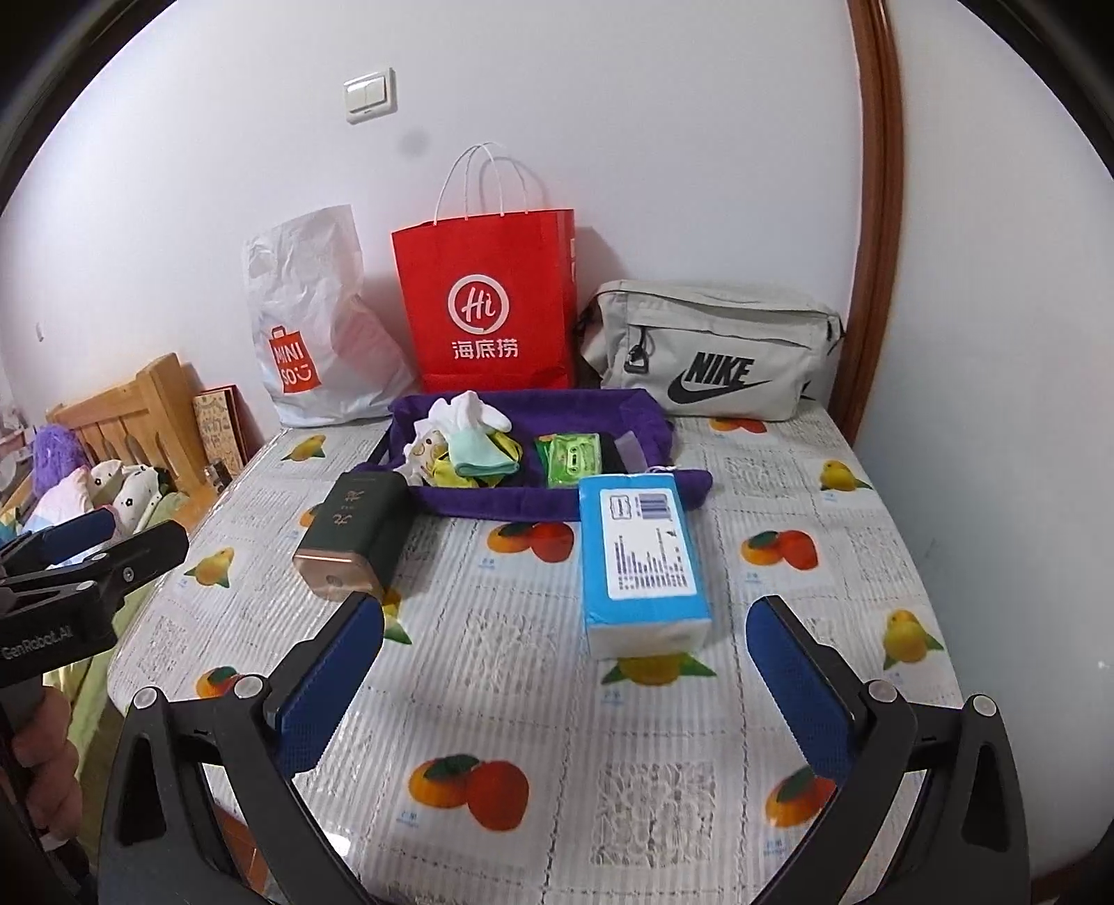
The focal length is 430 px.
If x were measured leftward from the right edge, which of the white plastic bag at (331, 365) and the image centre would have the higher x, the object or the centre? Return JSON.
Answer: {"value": "the object"}
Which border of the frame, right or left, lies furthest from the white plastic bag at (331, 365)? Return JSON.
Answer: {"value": "right"}
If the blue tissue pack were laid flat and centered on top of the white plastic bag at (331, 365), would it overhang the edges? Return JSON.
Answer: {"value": "no"}
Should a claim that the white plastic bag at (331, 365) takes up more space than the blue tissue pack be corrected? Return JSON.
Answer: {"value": "no"}
